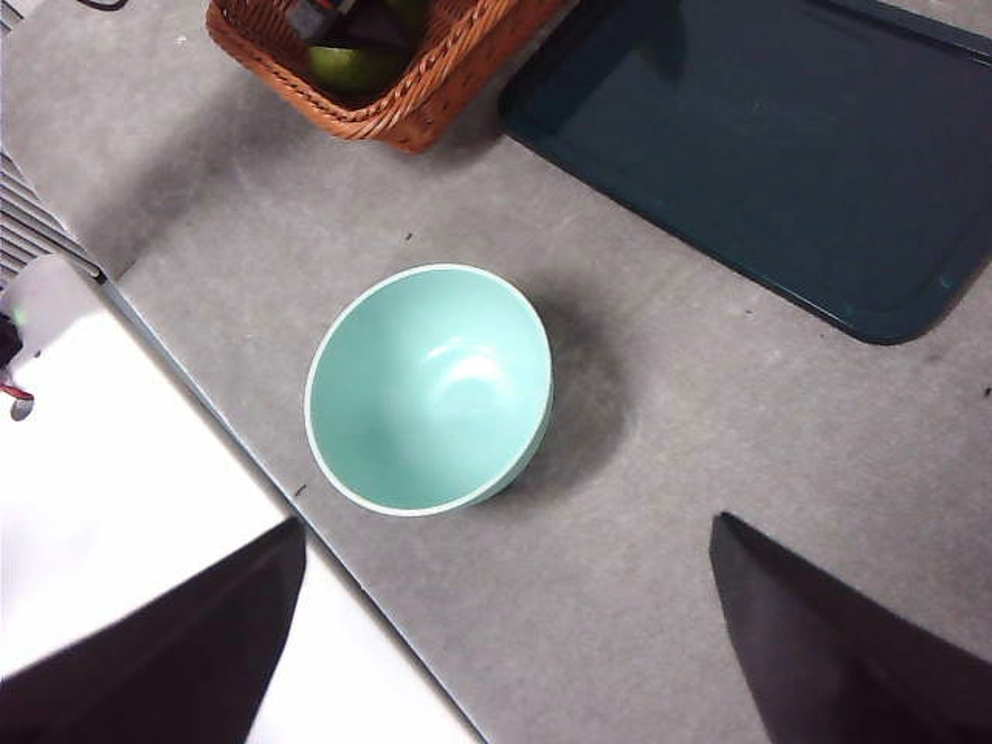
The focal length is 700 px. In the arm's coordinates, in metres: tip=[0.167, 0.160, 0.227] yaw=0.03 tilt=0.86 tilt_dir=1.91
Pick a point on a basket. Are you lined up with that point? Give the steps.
Basket: at (473, 34)
Going straight down, the gripper lands at: (666, 630)
Gap right in the picture ≈ -0.062 m
Gap up in the picture ≈ 0.286 m
Picture right, in the arm's axes = (cos(yaw), sin(yaw)) = (cos(0.03), sin(0.03)) = (1.000, 0.030)
Picture up, in the arm's axes = (-sin(yaw), cos(yaw)) = (-0.030, 1.000)
Move = gap right × picture right + gap up × picture up = -0.062 × (1.000, 0.030) + 0.286 × (-0.030, 1.000) = (-0.071, 0.284) m
New position = tip + move = (0.167, 0.160) + (-0.071, 0.284) = (0.096, 0.444) m
Length of the move = √((-0.071)² + 0.284²) = 0.293 m
Lined up (within 0.02 m)? 0.293 ≥ 0.02, so no
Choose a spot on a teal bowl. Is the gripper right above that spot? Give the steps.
Teal bowl: at (428, 402)
Going straight down, the gripper lands at: (666, 630)
Gap right in the picture ≈ -0.112 m
Gap up in the picture ≈ 0.114 m
Picture right, in the arm's axes = (cos(yaw), sin(yaw)) = (cos(0.03), sin(0.03)) = (1.000, 0.030)
Picture up, in the arm's axes = (-sin(yaw), cos(yaw)) = (-0.030, 1.000)
Move = gap right × picture right + gap up × picture up = -0.112 × (1.000, 0.030) + 0.114 × (-0.030, 1.000) = (-0.115, 0.111) m
New position = tip + move = (0.167, 0.160) + (-0.115, 0.111) = (0.052, 0.271) m
Length of the move = √((-0.115)² + 0.111²) = 0.160 m
Lined up (within 0.02 m)? 0.160 ≥ 0.02, so no
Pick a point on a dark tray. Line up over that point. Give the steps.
Dark tray: at (803, 138)
Going straight down, the gripper lands at: (666, 630)
Gap right in the picture ≈ 0.091 m
Gap up in the picture ≈ 0.232 m
Picture right, in the arm's axes = (cos(yaw), sin(yaw)) = (cos(0.03), sin(0.03)) = (1.000, 0.030)
Picture up, in the arm's axes = (-sin(yaw), cos(yaw)) = (-0.030, 1.000)
Move = gap right × picture right + gap up × picture up = 0.091 × (1.000, 0.030) + 0.232 × (-0.030, 1.000) = (0.084, 0.235) m
New position = tip + move = (0.167, 0.160) + (0.084, 0.235) = (0.251, 0.395) m
Length of the move = √(0.084² + 0.235²) = 0.250 m
Lined up already (within 0.02 m)? 0.250 ≥ 0.02, so no
